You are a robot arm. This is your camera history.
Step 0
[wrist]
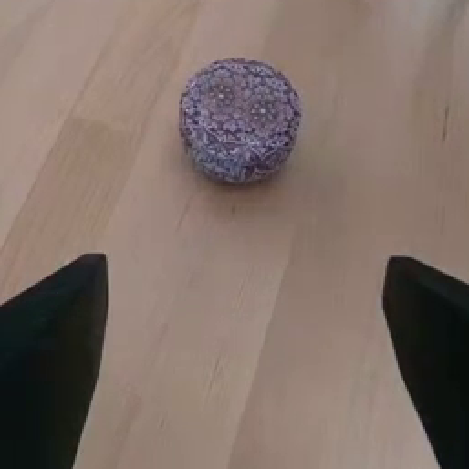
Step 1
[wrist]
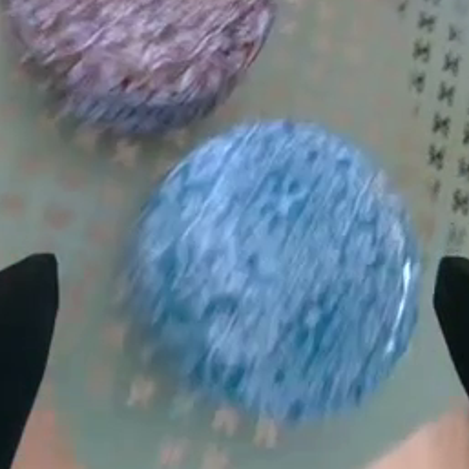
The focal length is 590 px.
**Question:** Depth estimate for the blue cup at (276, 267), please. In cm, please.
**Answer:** 11.6

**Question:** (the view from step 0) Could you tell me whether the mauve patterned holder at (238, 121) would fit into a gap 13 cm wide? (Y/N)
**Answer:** Y.

